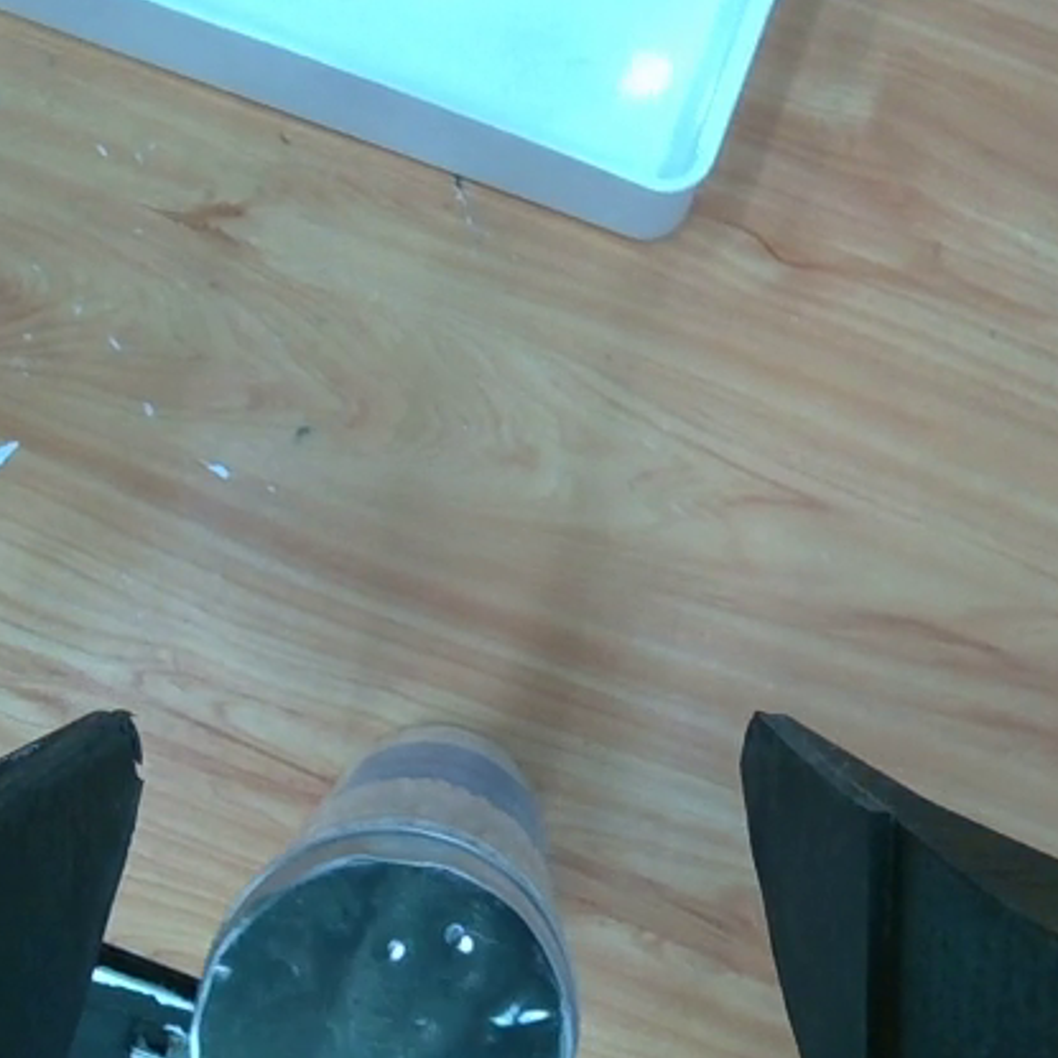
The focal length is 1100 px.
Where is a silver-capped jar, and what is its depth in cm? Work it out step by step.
Position in the image: (383, 1031)
Endpoints: (205, 973), (574, 973)
Apparent size = 574 − 205 = 369 px
Real size ≈ 5.4 cm
Distance = focal length × real size / apparent size = 1100 × 5.4 / 369 = 16.1 cm
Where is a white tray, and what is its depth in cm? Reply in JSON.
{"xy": [608, 126], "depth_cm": 30.1}
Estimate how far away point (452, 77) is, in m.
0.30
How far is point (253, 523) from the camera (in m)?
0.31
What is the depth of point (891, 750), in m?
0.31
